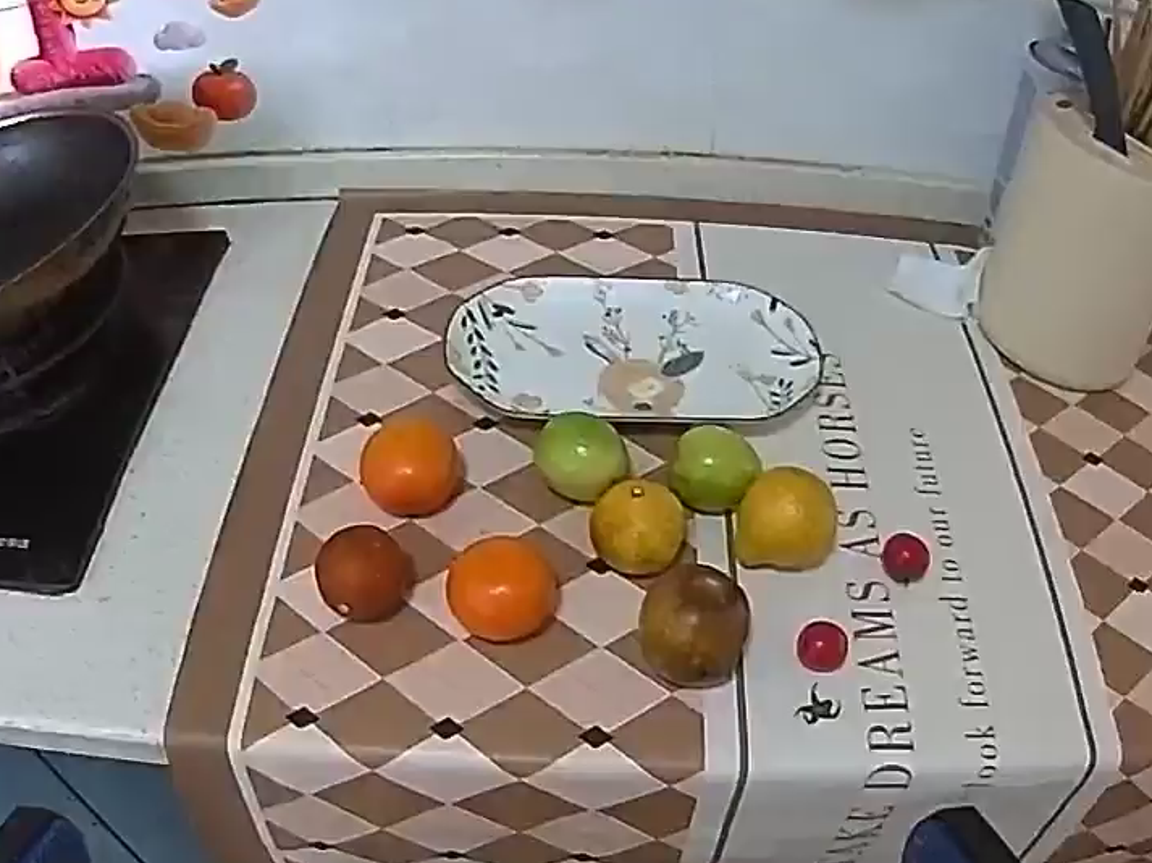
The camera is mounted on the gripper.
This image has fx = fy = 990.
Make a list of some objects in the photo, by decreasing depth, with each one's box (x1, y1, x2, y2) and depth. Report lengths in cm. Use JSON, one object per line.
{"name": "white floral tray", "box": [444, 276, 822, 423], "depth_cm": 72.6}
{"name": "orange fruit", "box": [359, 415, 464, 517], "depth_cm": 62.0}
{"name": "green fruit", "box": [533, 412, 629, 504], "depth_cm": 61.1}
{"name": "green fruit", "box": [667, 423, 763, 514], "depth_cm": 60.4}
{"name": "yellow fruit", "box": [590, 480, 687, 577], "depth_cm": 57.8}
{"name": "yellow fruit", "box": [734, 465, 839, 570], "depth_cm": 57.7}
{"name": "orange fruit", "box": [446, 537, 559, 643], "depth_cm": 55.8}

